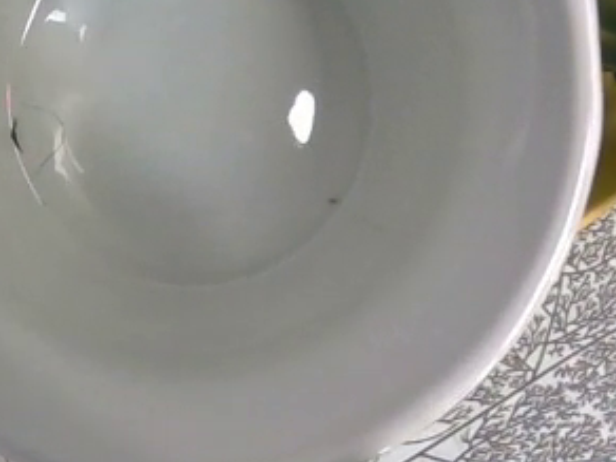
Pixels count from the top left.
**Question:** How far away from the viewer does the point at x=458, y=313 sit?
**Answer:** 3.8 in.

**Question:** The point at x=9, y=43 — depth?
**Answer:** 4.1 in.

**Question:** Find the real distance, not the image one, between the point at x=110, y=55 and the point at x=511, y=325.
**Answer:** 2.2 in.

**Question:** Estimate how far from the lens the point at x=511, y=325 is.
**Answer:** 3.8 in.

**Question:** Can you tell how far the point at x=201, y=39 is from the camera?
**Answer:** 4.2 in.

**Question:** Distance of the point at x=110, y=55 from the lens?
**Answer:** 4.2 in.

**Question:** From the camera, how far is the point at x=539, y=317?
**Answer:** 7.8 in.

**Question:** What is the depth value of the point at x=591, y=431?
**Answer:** 8.1 in.

